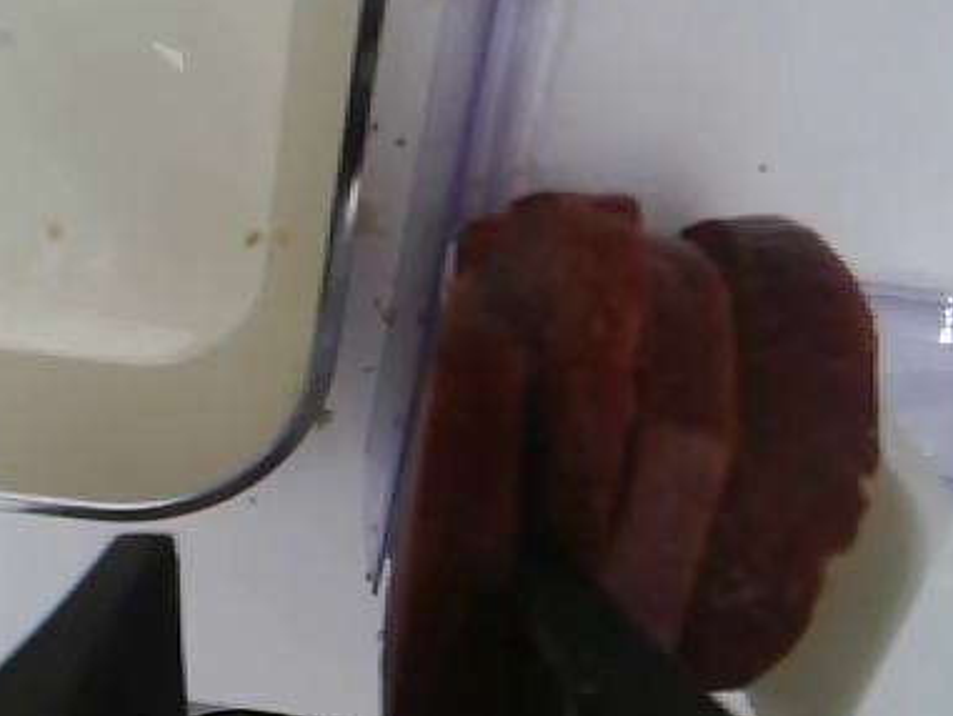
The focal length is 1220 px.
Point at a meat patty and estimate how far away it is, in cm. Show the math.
Pixel: (791, 514)
Opposite edges: (776, 662), (781, 222)
Apparent size = sqrt((781 - 776)^2 + (662 - 222)^2) = 440 px
Physical size: about 5.0 cm
Distance = focal length * physical size / apparent size = 1220 * 5.0 / 440 = 13.9 cm
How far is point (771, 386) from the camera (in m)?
0.128
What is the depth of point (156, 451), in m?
0.174
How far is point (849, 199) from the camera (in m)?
0.170
